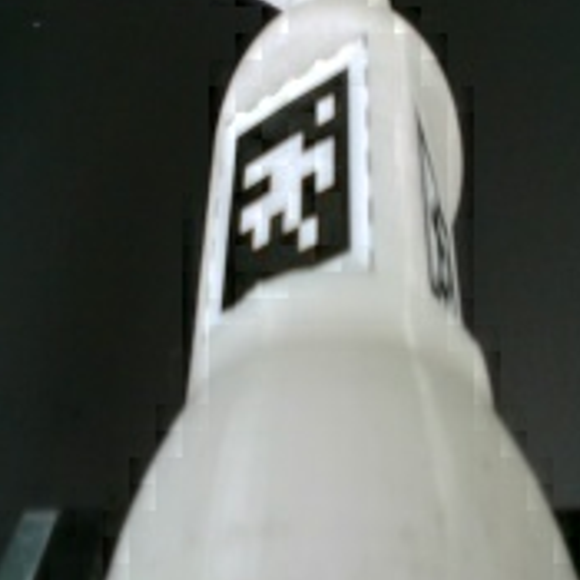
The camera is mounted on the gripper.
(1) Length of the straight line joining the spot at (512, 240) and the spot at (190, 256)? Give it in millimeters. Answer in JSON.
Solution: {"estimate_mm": 137}
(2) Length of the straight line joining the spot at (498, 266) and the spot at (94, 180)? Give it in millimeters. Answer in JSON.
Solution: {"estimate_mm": 167}
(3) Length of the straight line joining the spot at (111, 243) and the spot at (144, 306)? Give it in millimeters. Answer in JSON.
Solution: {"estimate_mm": 19}
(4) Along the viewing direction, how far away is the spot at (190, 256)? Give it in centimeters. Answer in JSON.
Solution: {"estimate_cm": 20.2}
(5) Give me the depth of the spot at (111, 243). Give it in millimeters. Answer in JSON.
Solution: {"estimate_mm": 199}
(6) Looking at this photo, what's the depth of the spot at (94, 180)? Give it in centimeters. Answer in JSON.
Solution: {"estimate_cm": 20.3}
